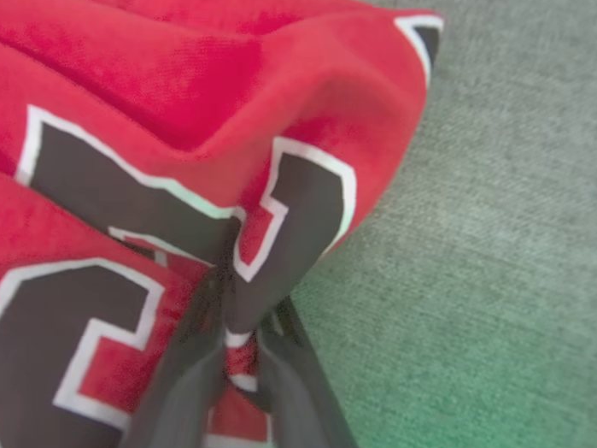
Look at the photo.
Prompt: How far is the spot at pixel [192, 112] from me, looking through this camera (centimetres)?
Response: about 7.9 centimetres

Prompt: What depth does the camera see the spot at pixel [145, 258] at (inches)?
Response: about 3.3 inches

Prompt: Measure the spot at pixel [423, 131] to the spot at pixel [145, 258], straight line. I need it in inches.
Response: about 2.5 inches

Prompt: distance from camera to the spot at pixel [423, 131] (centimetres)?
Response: about 9.0 centimetres

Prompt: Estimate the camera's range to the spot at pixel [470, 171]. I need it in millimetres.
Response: about 90 millimetres

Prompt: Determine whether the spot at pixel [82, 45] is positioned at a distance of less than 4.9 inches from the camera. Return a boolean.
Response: true

